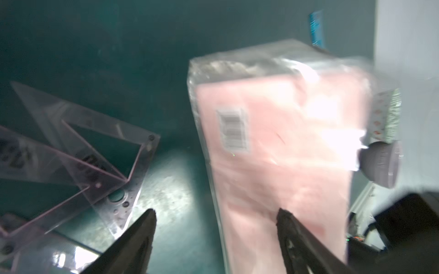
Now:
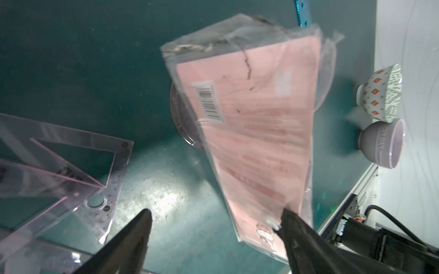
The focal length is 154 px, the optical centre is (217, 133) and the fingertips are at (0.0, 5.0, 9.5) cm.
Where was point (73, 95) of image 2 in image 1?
[108, 80]
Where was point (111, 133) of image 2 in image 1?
[140, 124]
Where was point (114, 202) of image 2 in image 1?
[134, 198]
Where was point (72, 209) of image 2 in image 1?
[92, 201]
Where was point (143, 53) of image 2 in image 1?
[178, 50]
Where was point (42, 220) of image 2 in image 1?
[61, 211]
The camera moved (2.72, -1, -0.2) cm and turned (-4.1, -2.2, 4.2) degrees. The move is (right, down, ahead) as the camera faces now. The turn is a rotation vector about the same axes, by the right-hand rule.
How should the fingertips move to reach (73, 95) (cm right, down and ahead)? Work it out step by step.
Match in image 1: (108, 80)
Lens distortion: small
With the camera's turn undone = (108, 80) rotated by (4.1, 2.2, -4.2) degrees = (110, 77)
Disparity in x = 110 - 73 = 37 px
Pixels from centre = 110 - 217 = -107 px
Depth = (focal length × move right - pixels from centre × move ahead) / disparity = (154 × 2.72 - (-107) × (-0.2)) / 37 = (418.88 - 21.4) / 37 = 397.48 / 37 = 10.7 cm
Right of the camera ≈ -10.1 cm
Down from the camera ≈ -2.5 cm
From the fingertips = (right, down, depth) - fingertips = (-10.1, -2.5, 10.7) - (0.0, 5.0, 9.5) = (-10.1, -7.5, 1.2) cm
Is that point where the fingertips would close? no
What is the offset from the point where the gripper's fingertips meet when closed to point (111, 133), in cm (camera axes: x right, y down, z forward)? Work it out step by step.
Match in image 1: (140, 124)
Lens distortion: small
With the camera's turn undone = (140, 124) rotated by (4.1, 2.2, -4.2) degrees = (146, 119)
Disparity in x = 146 - 111 = 35 px
Pixels from centre = 146 - 217 = -71 px
Depth = (focal length × move right - pixels from centre × move ahead) / disparity = (154 × 2.72 - (-71) × (-0.2)) / 35 = (418.88 - 14.2) / 35 = 404.68 / 35 = 11.6 cm
Right of the camera = (x - centre x) × depth / focal length = (111 - 217) × 11.6 / 154 = -8.0 cm
Down from the camera = (y - centre y) × depth / focal length = (133 - 133) × 11.6 / 154 = 0.0 cm
From the fingertips = (right, down, depth) - fingertips = (-8.0, 0.0, 11.6) - (0.0, 5.0, 9.5) = (-8.0, -5.0, 2.1) cm
Is that point where the fingertips would close? no
